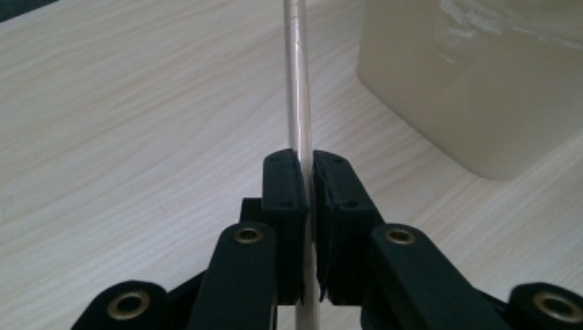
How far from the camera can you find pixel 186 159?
245mm

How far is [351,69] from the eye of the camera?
0.939ft

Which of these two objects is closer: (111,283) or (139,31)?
(111,283)

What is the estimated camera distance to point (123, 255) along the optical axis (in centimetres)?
21.0

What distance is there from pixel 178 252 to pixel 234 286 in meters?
0.166

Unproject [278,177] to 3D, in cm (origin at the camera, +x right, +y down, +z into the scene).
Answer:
(-0.4, 0.3, 9.4)

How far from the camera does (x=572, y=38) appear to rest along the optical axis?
0.457 feet

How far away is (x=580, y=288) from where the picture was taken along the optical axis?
0.649 feet

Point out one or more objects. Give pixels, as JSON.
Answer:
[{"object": "thin clear rod", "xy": [298, 72]}]

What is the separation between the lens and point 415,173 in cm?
23.6

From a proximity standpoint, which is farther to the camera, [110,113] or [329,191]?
[110,113]

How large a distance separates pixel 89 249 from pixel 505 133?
251 mm

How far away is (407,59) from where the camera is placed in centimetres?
21.8

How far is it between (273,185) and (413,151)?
17.9 centimetres

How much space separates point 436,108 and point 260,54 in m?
0.150

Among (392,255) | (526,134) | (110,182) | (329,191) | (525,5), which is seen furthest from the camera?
(110,182)

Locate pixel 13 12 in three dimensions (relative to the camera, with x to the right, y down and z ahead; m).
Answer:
(-1.170, -0.644, 1.419)

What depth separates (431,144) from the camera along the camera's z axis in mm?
248
